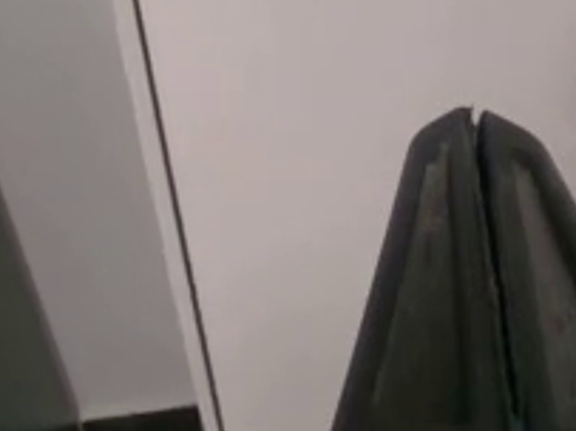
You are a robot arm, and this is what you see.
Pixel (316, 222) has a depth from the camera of 19.5 in.
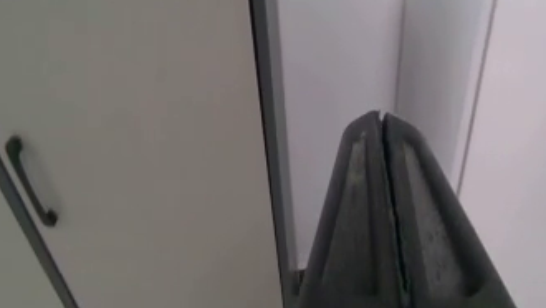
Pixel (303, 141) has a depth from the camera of 32.3 in.
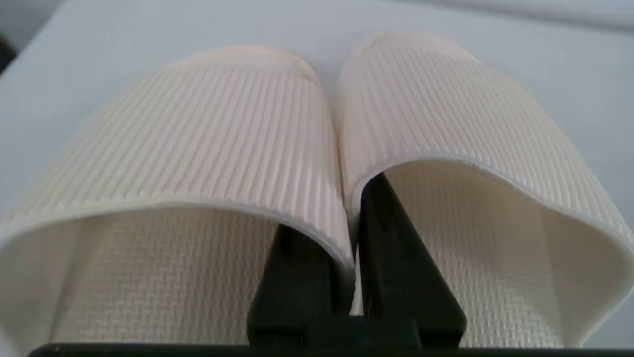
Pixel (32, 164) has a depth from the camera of 8.2 in.
